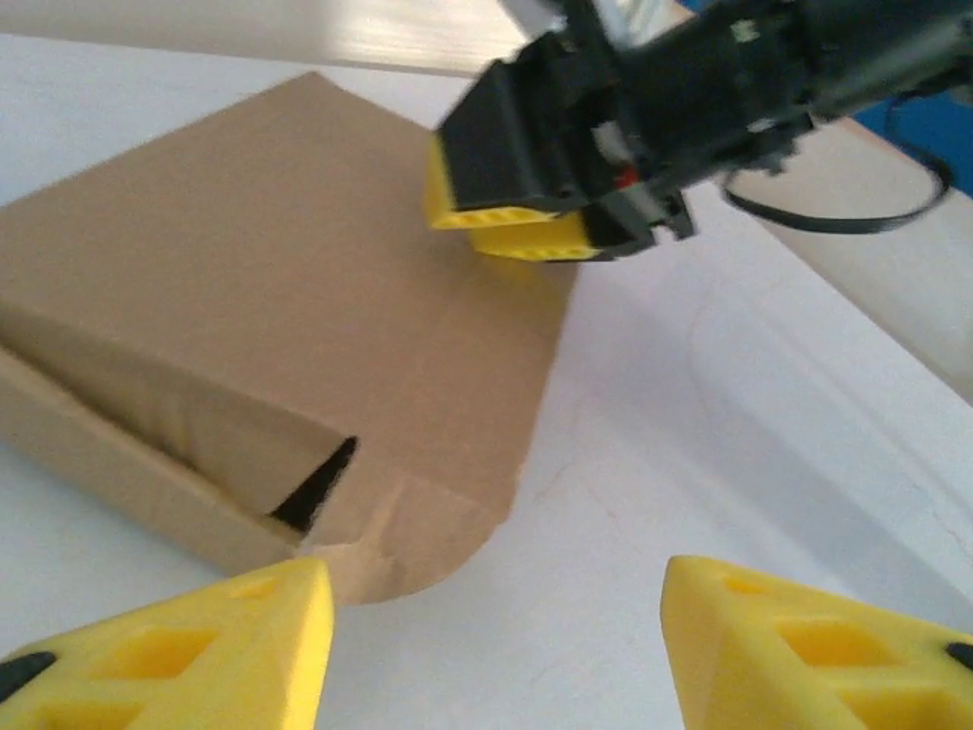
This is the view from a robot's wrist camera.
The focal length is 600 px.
What's the spacing between the jaw tips and the cardboard at pixel (278, 371)? Reply in plain English. -> Around 5.0 inches to the cardboard at pixel (278, 371).
